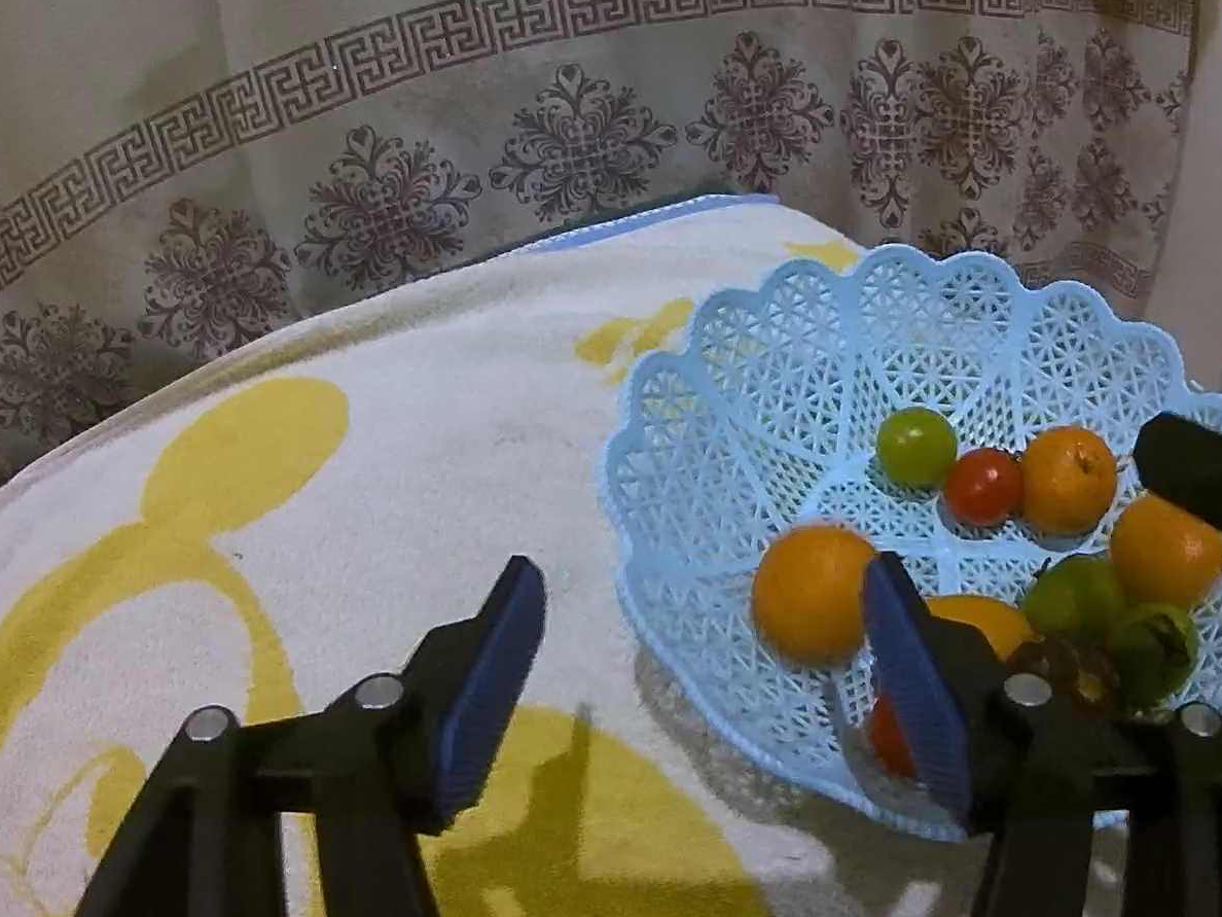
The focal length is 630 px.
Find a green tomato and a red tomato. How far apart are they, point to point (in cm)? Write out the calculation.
Green tomato: at (912, 441), depth ≈ 20.7 cm
Red tomato: at (986, 483), depth ≈ 19.4 cm
Offset across the image ≈ 2.6 cm
Depth offset = 20.7 - 19.4 = 1.3 cm
Straight-line distance = √(offset across the image² + depth offset²) = √(2.6² + 1.3²) = 2.9 cm
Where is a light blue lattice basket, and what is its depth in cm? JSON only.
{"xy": [747, 435], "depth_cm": 22.5}
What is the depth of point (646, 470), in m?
0.180
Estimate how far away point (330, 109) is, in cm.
33.8
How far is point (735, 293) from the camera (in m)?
0.229
